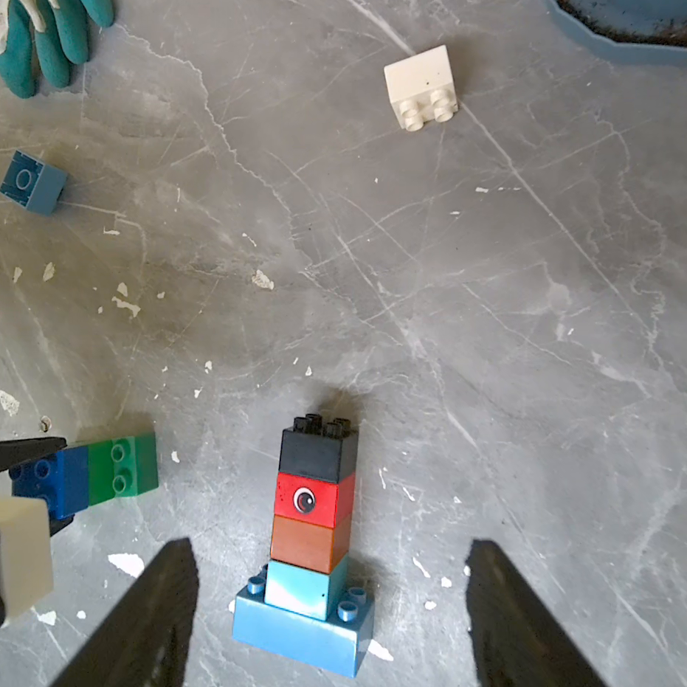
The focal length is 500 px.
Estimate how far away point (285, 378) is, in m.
0.288
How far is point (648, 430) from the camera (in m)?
0.229
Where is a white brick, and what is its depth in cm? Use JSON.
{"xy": [420, 85], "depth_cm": 25.0}
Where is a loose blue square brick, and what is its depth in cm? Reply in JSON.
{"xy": [35, 182], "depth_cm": 34.3}
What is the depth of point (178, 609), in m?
0.087
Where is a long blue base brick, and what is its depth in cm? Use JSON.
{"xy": [297, 636], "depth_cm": 23.5}
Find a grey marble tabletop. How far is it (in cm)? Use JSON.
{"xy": [669, 299], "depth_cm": 23.4}
